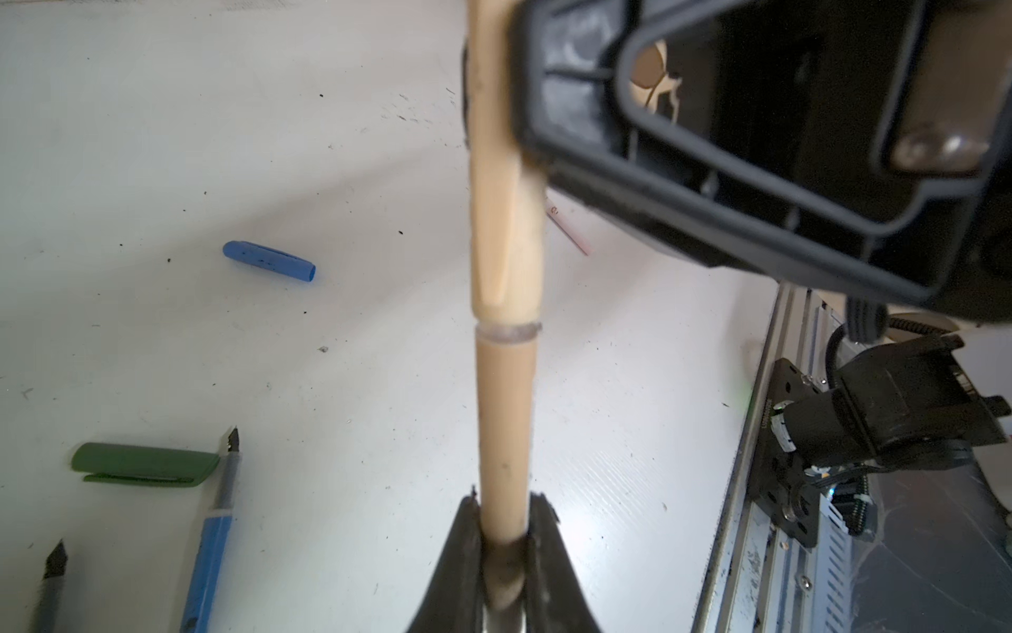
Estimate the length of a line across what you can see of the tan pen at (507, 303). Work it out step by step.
Actual span ≈ 1.1 cm
Edge pixels: (472, 305), (540, 303)
Span in the image = √((540 − 472)² + (305 − 303)²) = 68 px
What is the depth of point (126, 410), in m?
0.20
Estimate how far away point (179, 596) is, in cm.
17.2
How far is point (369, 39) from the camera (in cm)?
44.9
